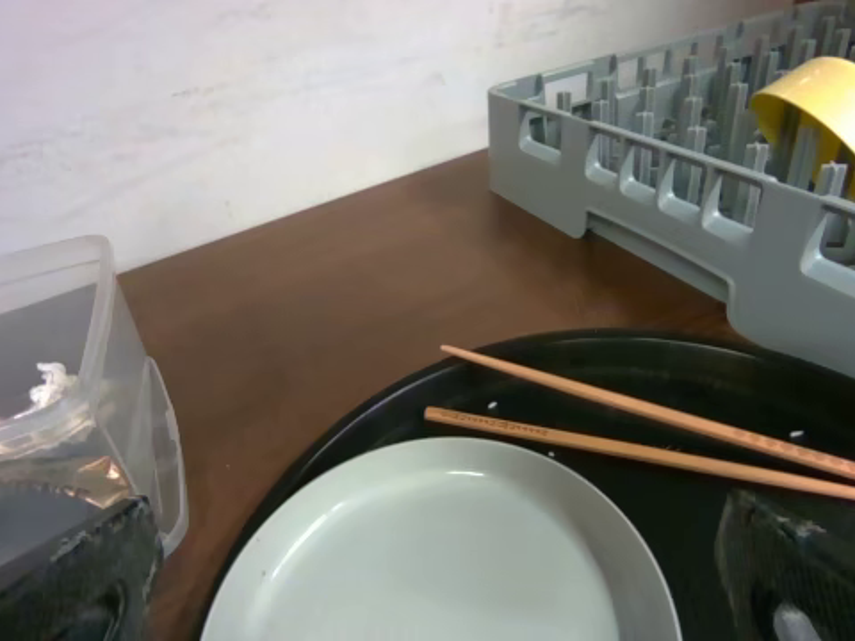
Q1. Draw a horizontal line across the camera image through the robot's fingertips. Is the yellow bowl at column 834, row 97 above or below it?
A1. above

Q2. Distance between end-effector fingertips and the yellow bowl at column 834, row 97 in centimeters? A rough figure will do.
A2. 45 cm

